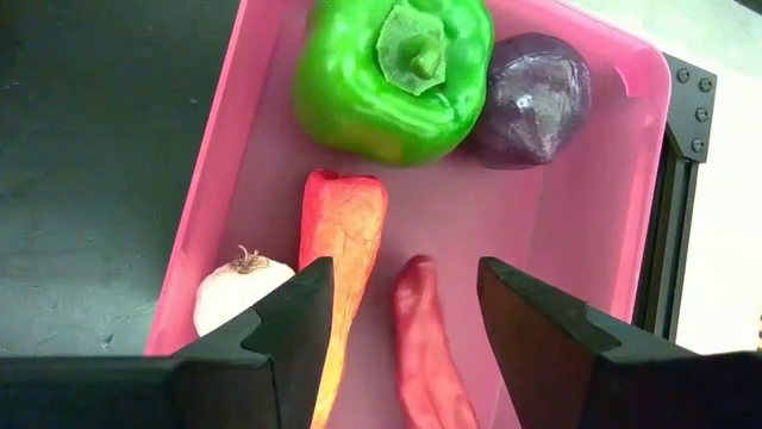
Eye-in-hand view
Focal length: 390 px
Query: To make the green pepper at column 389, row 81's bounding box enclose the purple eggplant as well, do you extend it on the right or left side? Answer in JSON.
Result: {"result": "right"}
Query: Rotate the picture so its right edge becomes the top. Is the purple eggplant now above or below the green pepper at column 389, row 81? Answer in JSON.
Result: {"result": "above"}
